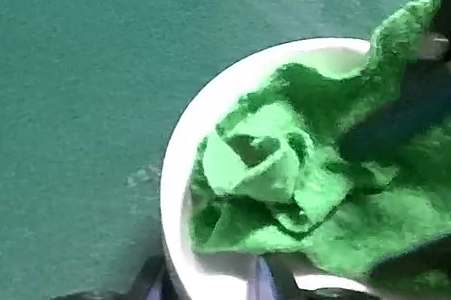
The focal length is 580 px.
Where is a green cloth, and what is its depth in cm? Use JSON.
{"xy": [271, 183], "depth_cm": 13.8}
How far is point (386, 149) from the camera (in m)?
0.154
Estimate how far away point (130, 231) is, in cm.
18.7
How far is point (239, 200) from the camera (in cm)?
14.5
